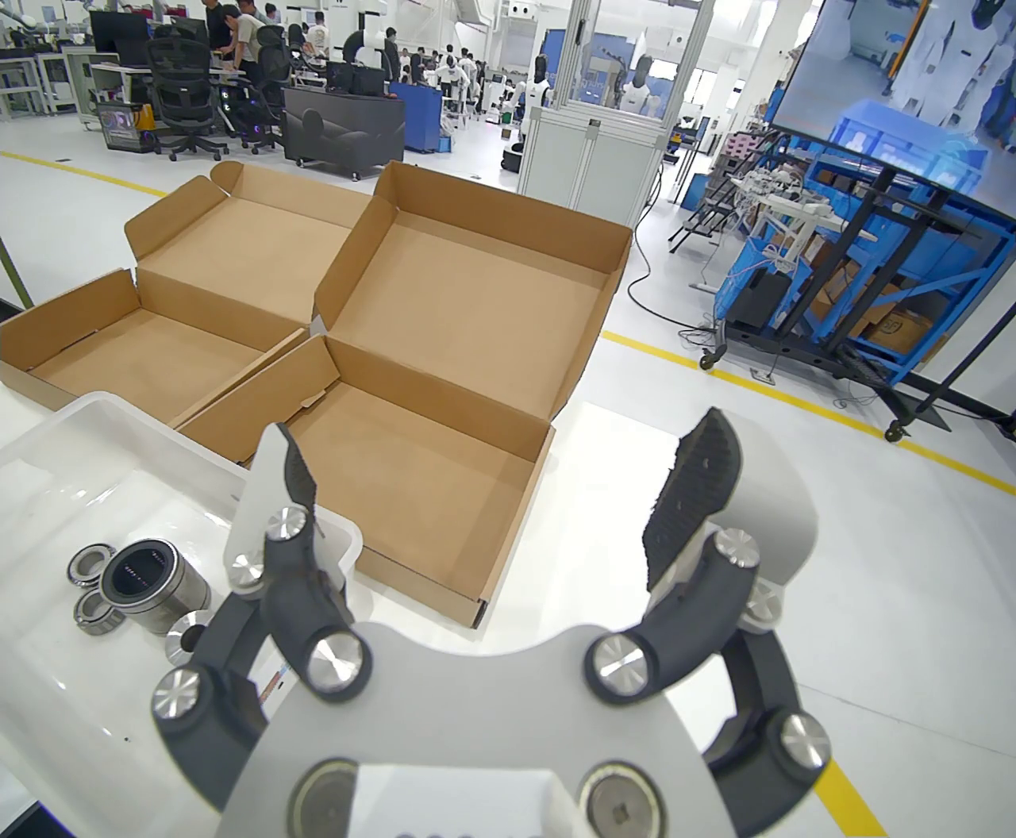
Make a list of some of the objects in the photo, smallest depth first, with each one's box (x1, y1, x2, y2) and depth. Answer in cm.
metal cylinder: [165, 609, 214, 667]; 24.6 cm
metal cylinder: [99, 540, 210, 635]; 26.6 cm
open cardboard box: [181, 163, 630, 625]; 46.3 cm
open cardboard box: [0, 270, 307, 428]; 49.7 cm
open cardboard box: [125, 161, 370, 333]; 56.8 cm
blue plastic crate: [714, 237, 808, 319]; 205.3 cm
black computer monitor: [114, 38, 148, 67]; 242.8 cm
black computer monitor: [172, 17, 209, 45]; 251.9 cm
black office chair: [146, 37, 229, 161]; 264.4 cm
black office chair: [237, 26, 291, 155]; 305.4 cm
blue cabinet: [389, 83, 442, 152]; 361.1 cm

